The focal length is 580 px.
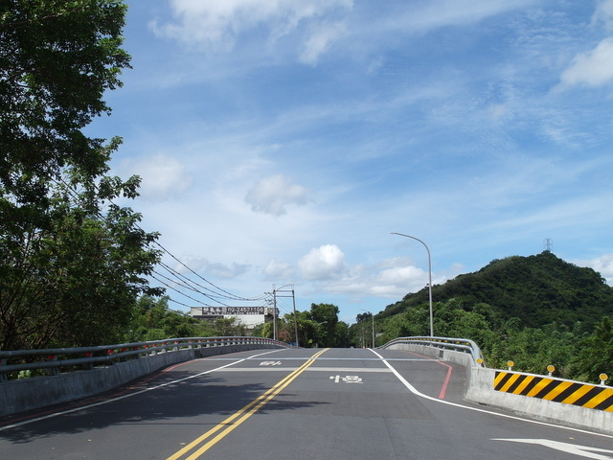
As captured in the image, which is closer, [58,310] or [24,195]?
[24,195]

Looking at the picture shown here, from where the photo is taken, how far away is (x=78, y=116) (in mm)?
13133

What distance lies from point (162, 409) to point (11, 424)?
2778mm

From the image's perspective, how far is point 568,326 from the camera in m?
77.9

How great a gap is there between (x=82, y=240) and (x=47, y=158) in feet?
15.9

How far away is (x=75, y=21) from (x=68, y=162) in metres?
3.45

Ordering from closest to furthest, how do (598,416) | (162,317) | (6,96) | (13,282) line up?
(598,416), (6,96), (13,282), (162,317)

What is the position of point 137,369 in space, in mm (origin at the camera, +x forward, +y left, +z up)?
(18719, 5492, -4527)

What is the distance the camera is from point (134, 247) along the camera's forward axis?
16125mm

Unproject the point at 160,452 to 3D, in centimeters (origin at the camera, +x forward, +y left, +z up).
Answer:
(772, 196, -298)

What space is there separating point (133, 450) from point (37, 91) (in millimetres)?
8495

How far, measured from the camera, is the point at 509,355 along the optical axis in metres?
43.4

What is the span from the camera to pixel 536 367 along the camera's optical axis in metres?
31.8

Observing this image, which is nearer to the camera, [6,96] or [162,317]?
[6,96]

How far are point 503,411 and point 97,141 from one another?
1117 centimetres

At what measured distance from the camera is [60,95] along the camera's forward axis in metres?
12.5

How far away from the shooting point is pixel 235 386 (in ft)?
51.8

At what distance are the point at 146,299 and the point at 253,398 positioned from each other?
51.8 m

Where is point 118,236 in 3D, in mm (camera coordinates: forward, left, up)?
(16891, 5517, -183)

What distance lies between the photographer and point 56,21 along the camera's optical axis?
1112 cm

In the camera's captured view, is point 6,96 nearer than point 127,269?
Yes

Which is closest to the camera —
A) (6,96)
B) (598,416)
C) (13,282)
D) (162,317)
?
(598,416)

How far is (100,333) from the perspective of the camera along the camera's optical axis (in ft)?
65.8
